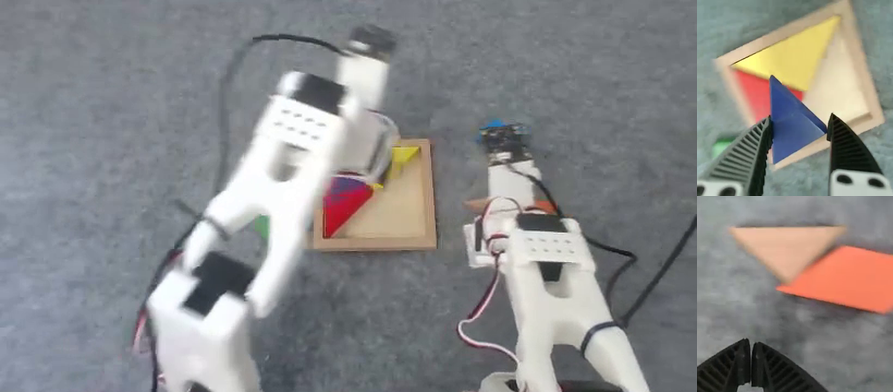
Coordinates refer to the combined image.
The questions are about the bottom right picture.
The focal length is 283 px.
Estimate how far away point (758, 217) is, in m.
0.126
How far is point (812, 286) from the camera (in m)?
0.124
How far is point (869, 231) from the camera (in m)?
0.127
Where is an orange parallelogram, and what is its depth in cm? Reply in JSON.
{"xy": [866, 276], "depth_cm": 12.3}
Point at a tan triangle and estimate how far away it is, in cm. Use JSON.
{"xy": [787, 246], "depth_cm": 11.8}
